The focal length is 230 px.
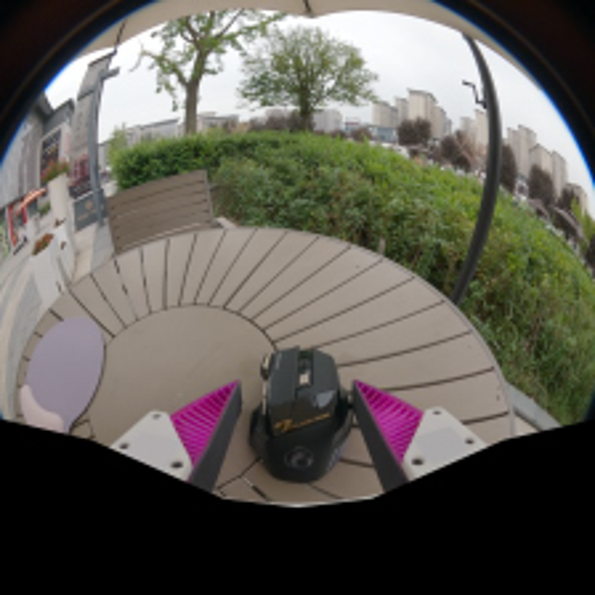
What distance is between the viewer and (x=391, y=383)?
0.711 feet

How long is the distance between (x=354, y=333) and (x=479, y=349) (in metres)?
0.190

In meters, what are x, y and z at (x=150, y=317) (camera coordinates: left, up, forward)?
(0.207, -0.029, 0.278)

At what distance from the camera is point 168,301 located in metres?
0.307

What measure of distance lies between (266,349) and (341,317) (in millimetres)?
105

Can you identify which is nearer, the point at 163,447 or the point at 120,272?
the point at 163,447

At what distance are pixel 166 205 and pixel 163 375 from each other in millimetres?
872

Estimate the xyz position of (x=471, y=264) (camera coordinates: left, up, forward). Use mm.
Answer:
(-559, 104, 586)

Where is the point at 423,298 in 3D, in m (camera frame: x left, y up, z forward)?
(-0.200, -0.003, 0.331)

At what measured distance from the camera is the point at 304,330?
0.905ft

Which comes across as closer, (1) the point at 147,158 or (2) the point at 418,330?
(2) the point at 418,330

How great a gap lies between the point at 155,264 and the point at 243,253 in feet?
0.590

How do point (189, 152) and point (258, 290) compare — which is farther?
point (189, 152)

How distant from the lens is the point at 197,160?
2.740 meters

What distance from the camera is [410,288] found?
0.353m

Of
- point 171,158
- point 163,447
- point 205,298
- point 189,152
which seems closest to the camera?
point 163,447

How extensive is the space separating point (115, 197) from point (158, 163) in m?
2.443

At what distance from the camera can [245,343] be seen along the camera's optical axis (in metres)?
0.255

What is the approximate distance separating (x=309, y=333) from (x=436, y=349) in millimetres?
165

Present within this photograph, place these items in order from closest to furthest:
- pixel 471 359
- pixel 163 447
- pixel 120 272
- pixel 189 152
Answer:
pixel 163 447 < pixel 471 359 < pixel 120 272 < pixel 189 152

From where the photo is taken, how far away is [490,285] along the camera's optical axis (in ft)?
3.445

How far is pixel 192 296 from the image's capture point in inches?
12.54

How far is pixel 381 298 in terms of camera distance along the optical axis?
32.8cm
